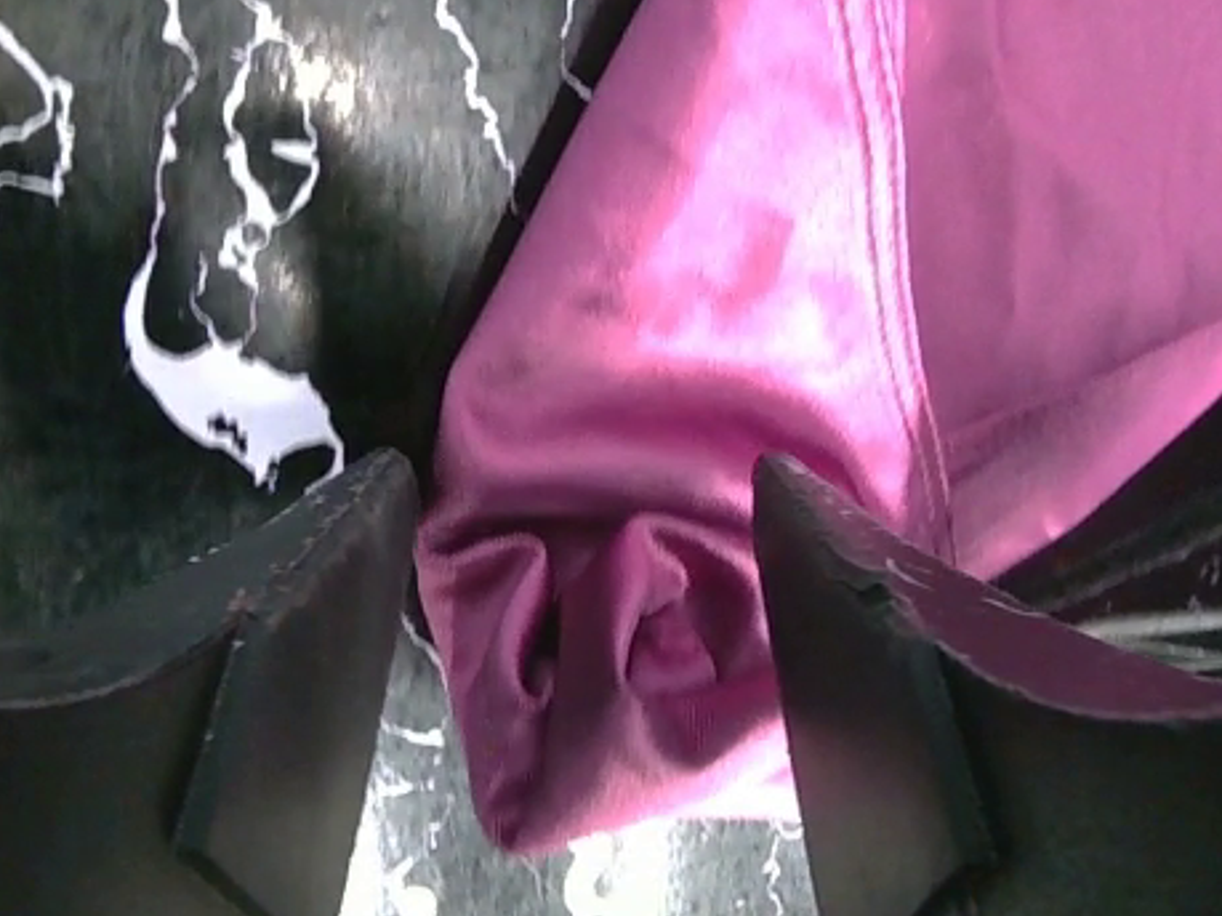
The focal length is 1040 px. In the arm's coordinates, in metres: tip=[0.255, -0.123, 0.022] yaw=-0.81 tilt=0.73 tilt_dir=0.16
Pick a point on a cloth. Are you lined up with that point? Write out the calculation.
Cloth: at (1018, 83)
Going straight down, the gripper lands at: (566, 469)
Gap right in the picture ≈ 0.093 m
Gap up in the picture ≈ 0.055 m
Picture right, in the arm's axes = (cos(yaw), sin(yaw)) = (cos(-0.81), sin(-0.81)) = (0.689, -0.724)
Picture up, in the arm's axes = (-sin(yaw), cos(yaw)) = (0.724, 0.689)
Move = gap right * picture right + gap up * picture up = 0.093 * (0.689, -0.724) + 0.055 * (0.724, 0.689) = (0.104, -0.029) m
Goal = tip + move = (0.255, -0.123) + (0.104, -0.029) = (0.359, -0.152) m
Distance to move = sqrt(0.104^2 + (-0.029)^2) = 0.108 m
Lined up (within 0.02 m)? 0.108 >= 0.02, so no
